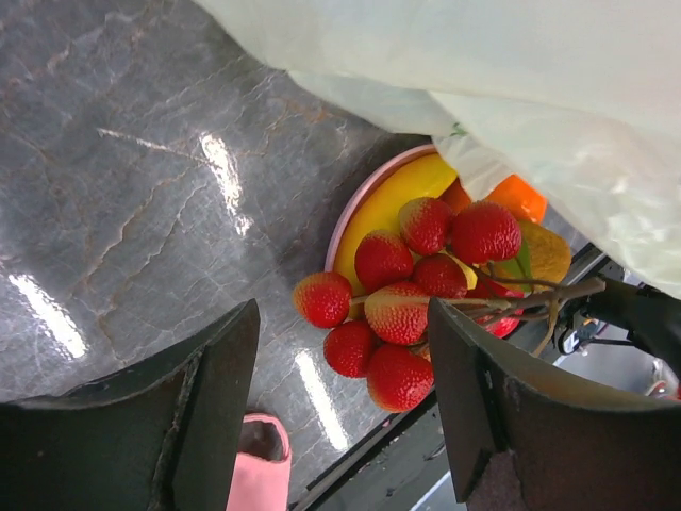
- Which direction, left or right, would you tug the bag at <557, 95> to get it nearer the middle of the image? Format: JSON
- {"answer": "left"}
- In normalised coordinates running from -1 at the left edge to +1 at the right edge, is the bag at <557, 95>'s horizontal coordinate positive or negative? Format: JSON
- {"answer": "positive"}
